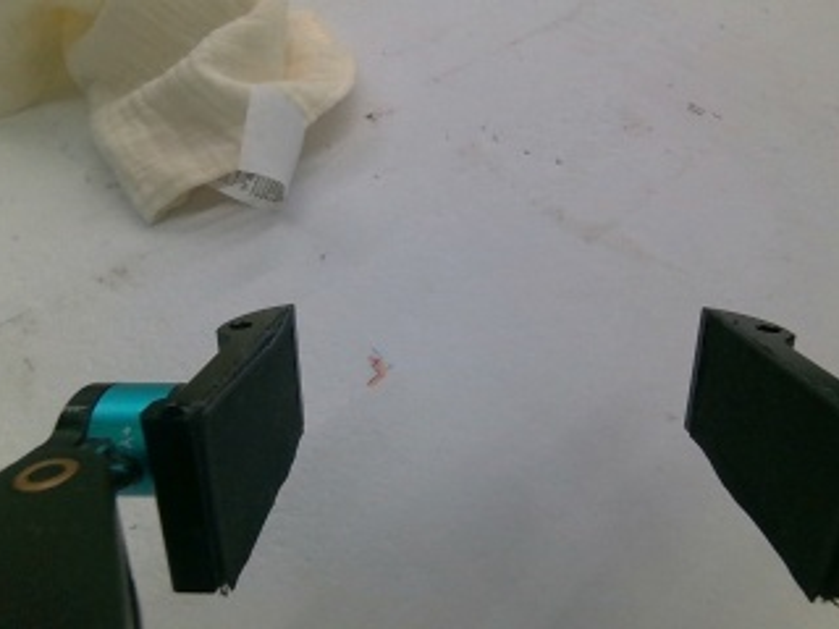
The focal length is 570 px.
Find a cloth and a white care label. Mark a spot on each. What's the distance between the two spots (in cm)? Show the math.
Cloth: pixel (205, 77), depth ≈ 20.7 cm
White care label: pixel (258, 184), depth ≈ 21.6 cm
Difference across the image ≈ 4.1 cm
Depth difference = 21.6 - 20.7 = 0.9 cm
Straight-line distance = sqrt(difference across the image^2 + depth difference^2) = sqrt(4.1^2 + 0.9^2) = 4.2 cm
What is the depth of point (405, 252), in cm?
20.3
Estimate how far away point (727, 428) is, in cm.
9.1
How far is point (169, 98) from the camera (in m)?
0.213
